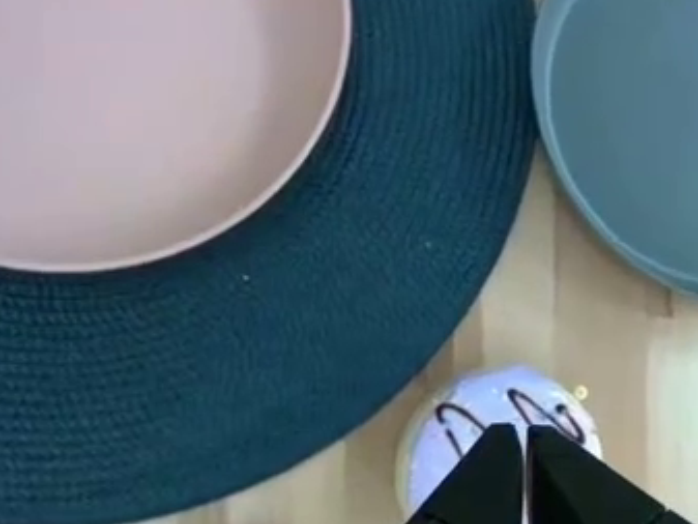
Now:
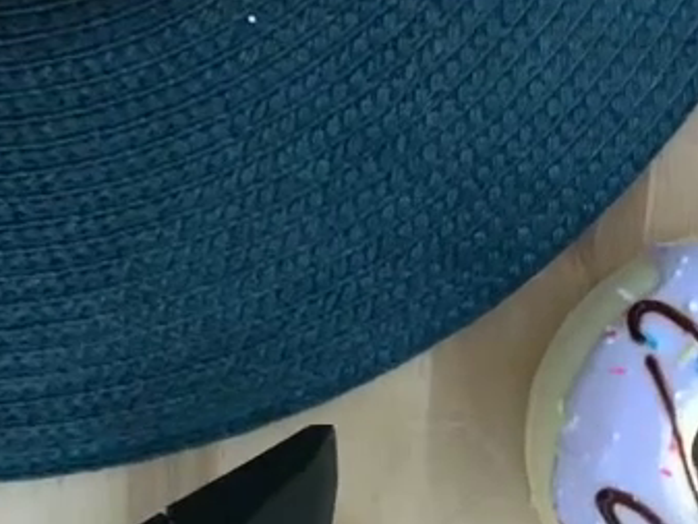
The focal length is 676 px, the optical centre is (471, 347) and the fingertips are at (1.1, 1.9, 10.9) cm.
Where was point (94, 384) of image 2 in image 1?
[163, 468]
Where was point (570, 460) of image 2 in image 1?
[414, 478]
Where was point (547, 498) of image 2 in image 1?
[404, 496]
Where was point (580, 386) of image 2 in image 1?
[416, 445]
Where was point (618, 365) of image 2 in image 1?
[433, 433]
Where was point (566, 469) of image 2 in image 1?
[412, 486]
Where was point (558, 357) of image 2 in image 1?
[407, 435]
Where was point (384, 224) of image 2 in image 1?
[316, 375]
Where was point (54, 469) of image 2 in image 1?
[139, 517]
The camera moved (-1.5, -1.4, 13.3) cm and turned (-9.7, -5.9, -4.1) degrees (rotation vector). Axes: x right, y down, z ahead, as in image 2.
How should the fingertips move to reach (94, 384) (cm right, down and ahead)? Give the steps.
In image 1: (163, 468)
Lens distortion: small
Without the rotation = (163, 468) rotated by (9.7, 5.9, 4.1) degrees = (244, 331)
Parallax in x = 244 - 94 = 150 px
Pixels from centre = 244 - 471 = -227 px
Depth = (focal length * move right - pixels from centre * move ahead) / parallax = (676 * (-1.5) - (-227) * 13.3) / 150 = (-1014 - (-3019.1)) / 150 = 2005.1 / 150 = 13.4 cm
Right of the camera = (x - centre x) * depth / focal length = (94 - 471) * 13.4 / 676 = -7.5 cm
Down from the camera = (y - centre y) * depth / focal length = (384 - 347) * 13.4 / 676 = 0.7 cm
Offset = (right, down, depth) - fingertips = (-7.5, 0.7, 13.4) - (1.1, 1.9, 10.9) = (-8.6, -1.2, 2.5) cm
Would closing now pinch that exact spot? no
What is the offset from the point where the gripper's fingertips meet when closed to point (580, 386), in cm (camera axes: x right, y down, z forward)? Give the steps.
In image 1: (416, 445)
Lens distortion: small
Without the rotation = (416, 445) rotated by (9.7, 5.9, 4.1) degrees = (483, 328)
Parallax in x = 483 - 580 = -97 px
Pixels from centre = 483 - 471 = 12 px
Depth = (focal length * move right - pixels from centre * move ahead) / parallax = (676 * (-1.5) - 12 * 13.3) / (-97) = (-1014 - 159.6) / (-97) = -1173.6 / (-97) = 12.1 cm
Right of the camera = (x - centre x) * depth / focal length = (580 - 471) * 12.1 / 676 = 2.0 cm
Down from the camera = (y - centre y) * depth / focal length = (386 - 347) * 12.1 / 676 = 0.7 cm
Offset = (right, down, depth) - fingertips = (2.0, 0.7, 12.1) - (1.1, 1.9, 10.9) = (0.9, -1.2, 1.2) cm
Would closing now pinch that exact spot? no
